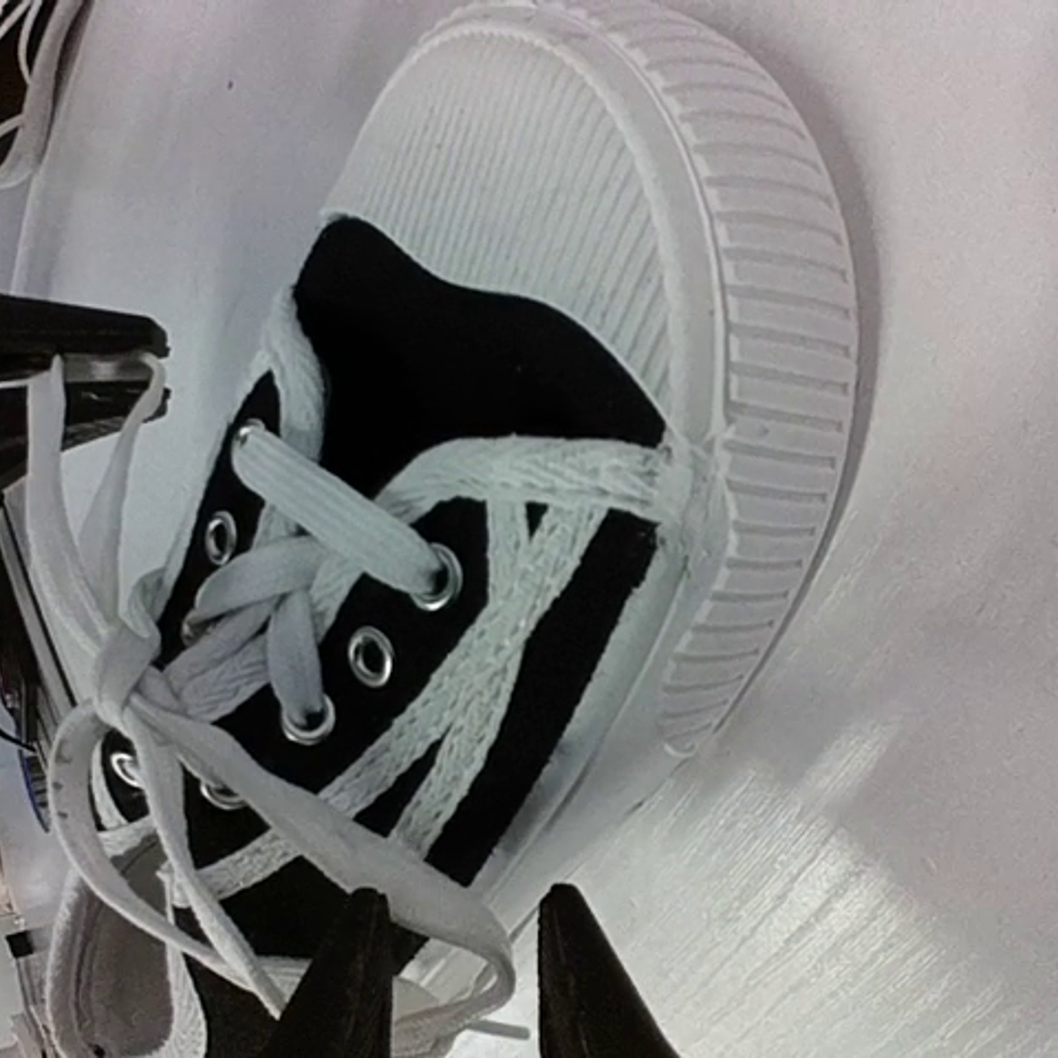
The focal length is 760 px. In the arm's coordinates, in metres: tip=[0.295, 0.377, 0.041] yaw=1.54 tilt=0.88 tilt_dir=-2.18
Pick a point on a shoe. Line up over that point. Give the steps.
Shoe: pixel (494, 556)
Going straight down, the gripper lands at: (483, 910)
Offset right in the image: about 0.003 m
Offset up in the image: about 0.048 m
Image right, in the arm's axes = (cos(yaw), sin(yaw)) = (cos(1.54), sin(1.54)) = (0.031, 1.000)
Image up, in the arm's axes = (-sin(yaw), cos(yaw)) = (-1.000, 0.031)
Move = offset right * image right + offset up * image up = 0.003 * (0.031, 1.000) + 0.048 * (-1.000, 0.031) = (-0.048, 0.004) m
Target = tip + move = (0.295, 0.377) + (-0.048, 0.004) = (0.247, 0.381) m
Length of the move = sqrt((-0.048)^2 + 0.004^2) = 0.048 m
Already lined up (within 0.02 m)? 0.048 >= 0.02, so no
